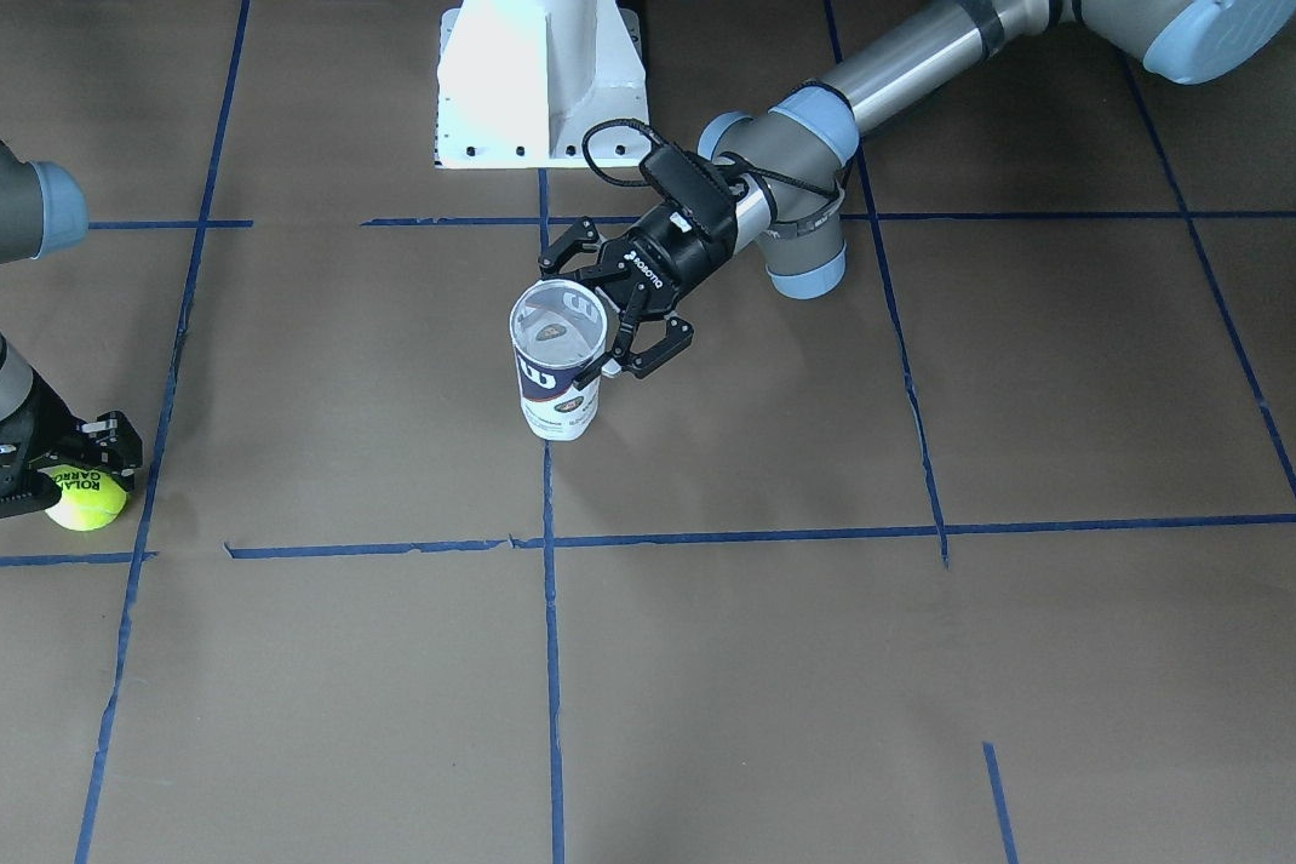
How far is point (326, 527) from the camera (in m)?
0.83
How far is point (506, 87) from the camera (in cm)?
102.7
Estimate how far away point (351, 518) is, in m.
0.84
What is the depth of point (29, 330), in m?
0.90
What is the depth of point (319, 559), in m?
0.82
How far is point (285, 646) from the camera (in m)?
0.78
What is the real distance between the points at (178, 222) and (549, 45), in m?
0.47
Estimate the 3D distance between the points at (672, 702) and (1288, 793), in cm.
57.0
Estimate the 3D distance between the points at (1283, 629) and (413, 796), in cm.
85.8
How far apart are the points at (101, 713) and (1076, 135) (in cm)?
129.0
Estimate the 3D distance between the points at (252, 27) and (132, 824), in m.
0.96
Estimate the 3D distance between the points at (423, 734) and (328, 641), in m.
0.13
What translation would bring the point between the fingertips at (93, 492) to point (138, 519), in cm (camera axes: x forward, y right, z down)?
0.8, 3.9, 2.7
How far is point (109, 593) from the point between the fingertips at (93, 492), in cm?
10.0
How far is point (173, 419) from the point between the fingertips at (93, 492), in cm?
10.5
